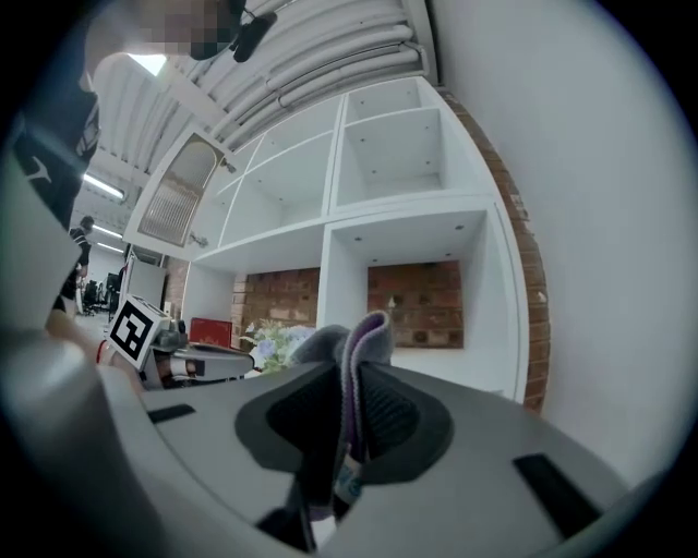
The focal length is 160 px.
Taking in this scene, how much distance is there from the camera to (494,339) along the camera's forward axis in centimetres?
18.8

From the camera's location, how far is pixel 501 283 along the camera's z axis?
0.570 feet

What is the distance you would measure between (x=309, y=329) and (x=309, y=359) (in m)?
0.328

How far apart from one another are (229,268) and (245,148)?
0.650 metres

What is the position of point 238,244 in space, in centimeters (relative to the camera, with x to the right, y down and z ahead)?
(-30.4, -9.2, 38.9)

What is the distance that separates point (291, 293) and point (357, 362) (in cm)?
62.2

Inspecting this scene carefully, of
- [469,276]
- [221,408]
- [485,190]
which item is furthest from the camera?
[469,276]

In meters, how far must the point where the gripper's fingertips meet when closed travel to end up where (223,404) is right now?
0.076

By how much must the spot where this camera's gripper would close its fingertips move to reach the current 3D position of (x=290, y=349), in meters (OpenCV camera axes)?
(-0.131, 0.109, 0.241)

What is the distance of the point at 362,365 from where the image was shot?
98mm

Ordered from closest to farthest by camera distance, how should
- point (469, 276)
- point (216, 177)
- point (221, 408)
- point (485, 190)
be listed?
1. point (221, 408)
2. point (485, 190)
3. point (469, 276)
4. point (216, 177)

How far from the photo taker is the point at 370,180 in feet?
1.791

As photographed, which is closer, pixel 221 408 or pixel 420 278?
pixel 221 408

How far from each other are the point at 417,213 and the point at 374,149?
1.153ft

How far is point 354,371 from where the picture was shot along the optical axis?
3.84 inches

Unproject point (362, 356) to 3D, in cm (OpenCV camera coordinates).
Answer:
(0.8, 5.2, 10.2)

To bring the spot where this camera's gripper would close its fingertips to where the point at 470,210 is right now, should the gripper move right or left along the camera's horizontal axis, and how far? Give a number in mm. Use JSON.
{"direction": "right", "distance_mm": 179}

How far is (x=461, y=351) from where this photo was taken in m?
0.339

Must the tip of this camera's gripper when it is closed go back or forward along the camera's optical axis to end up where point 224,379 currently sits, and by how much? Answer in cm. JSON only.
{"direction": "forward", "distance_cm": 5.3}

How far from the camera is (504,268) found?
167mm

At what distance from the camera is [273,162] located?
1.522 feet

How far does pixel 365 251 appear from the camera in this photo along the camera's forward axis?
0.371 metres

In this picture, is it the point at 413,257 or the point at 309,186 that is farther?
the point at 309,186

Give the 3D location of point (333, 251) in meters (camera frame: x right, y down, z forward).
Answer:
(-0.032, -0.049, 0.289)

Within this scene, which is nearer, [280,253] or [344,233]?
[344,233]

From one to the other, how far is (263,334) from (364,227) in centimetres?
34.1

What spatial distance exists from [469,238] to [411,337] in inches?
13.09
